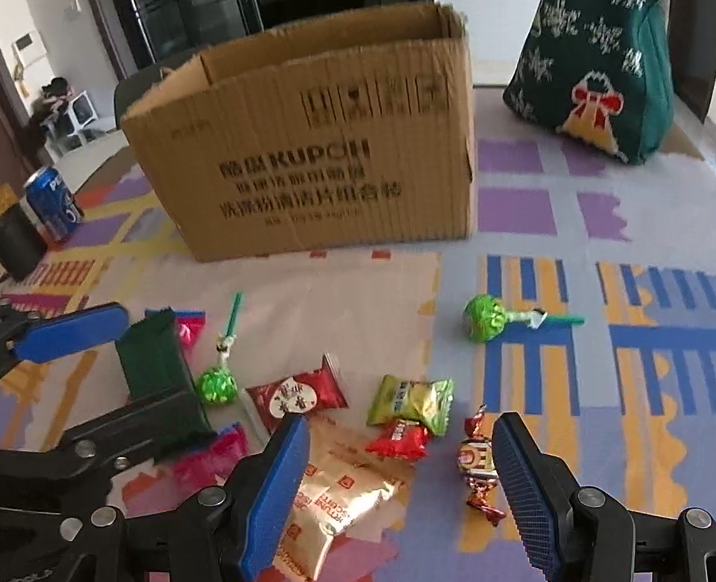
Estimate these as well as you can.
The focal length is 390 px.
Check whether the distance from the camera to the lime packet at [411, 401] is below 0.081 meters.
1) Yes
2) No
2
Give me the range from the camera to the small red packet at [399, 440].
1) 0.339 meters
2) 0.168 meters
2
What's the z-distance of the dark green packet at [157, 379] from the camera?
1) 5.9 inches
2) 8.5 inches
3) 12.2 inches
2
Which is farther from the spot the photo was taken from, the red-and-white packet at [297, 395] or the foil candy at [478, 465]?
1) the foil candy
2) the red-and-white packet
2
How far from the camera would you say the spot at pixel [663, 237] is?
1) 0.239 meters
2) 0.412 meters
1
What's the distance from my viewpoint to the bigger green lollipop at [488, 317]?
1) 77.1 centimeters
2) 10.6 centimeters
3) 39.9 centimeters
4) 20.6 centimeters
4
